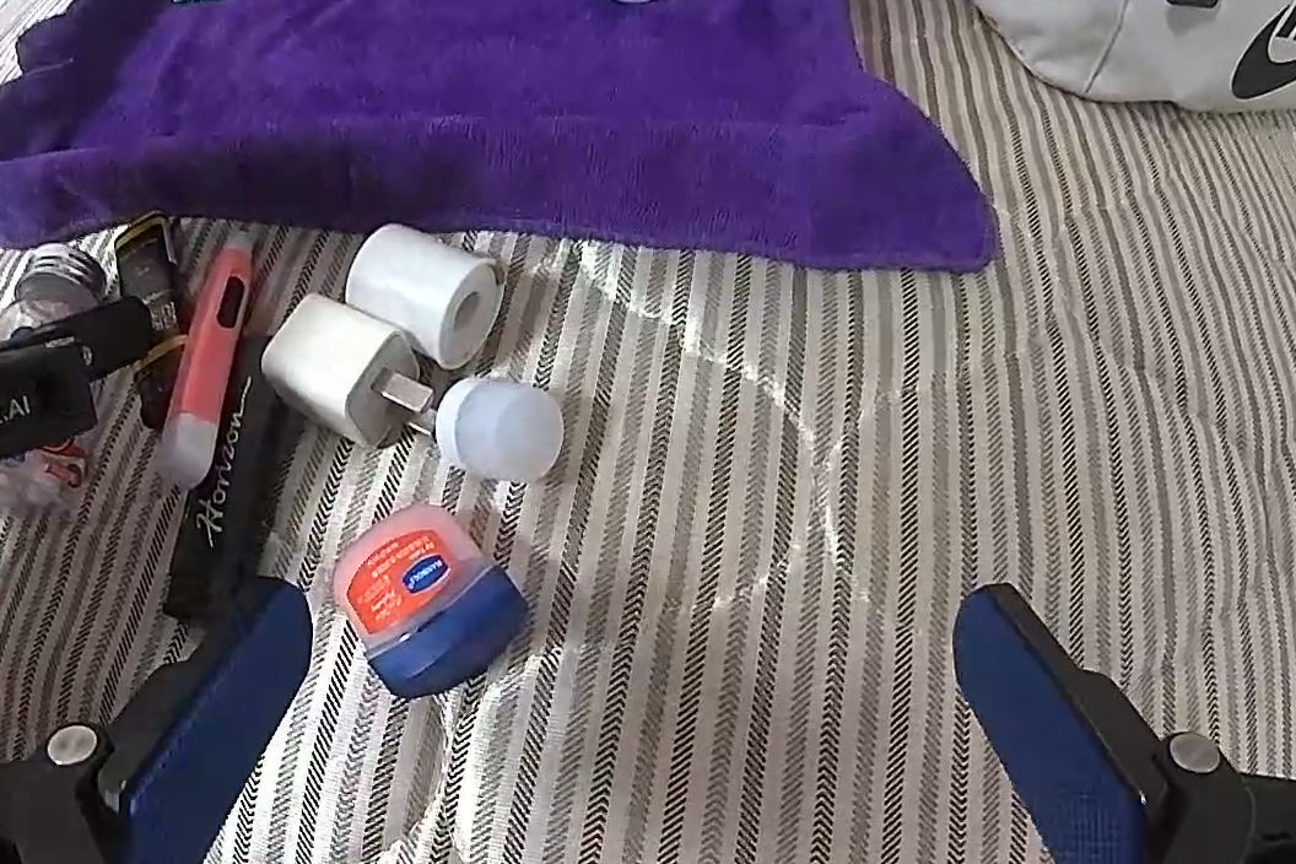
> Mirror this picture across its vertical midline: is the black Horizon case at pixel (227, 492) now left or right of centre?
right
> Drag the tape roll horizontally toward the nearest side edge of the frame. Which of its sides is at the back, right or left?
right
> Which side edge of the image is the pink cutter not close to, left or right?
right
